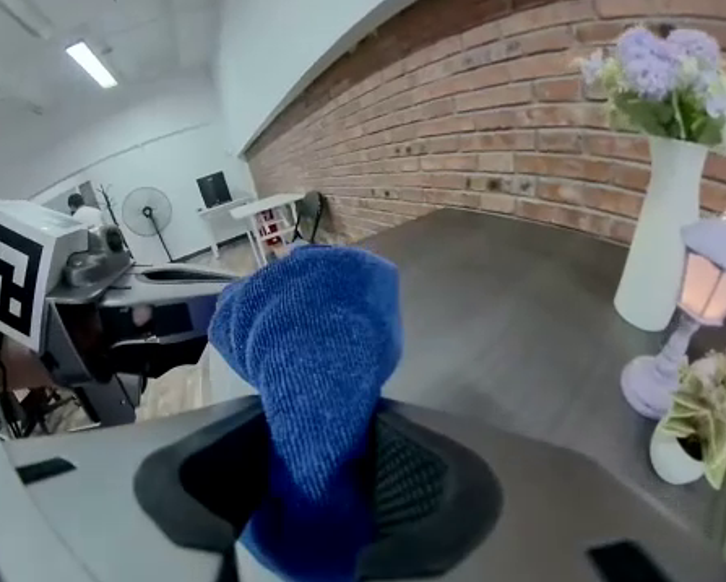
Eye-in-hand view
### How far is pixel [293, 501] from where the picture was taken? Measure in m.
Roughly 0.073 m

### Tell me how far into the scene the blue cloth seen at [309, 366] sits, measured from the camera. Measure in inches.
Roughly 3.2 in

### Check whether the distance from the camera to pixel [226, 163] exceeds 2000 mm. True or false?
True

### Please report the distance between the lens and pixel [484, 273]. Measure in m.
Roughly 0.427 m

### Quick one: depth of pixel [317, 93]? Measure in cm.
Roughly 111.9 cm

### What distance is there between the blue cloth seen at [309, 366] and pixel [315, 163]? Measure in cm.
Roughly 169.3 cm

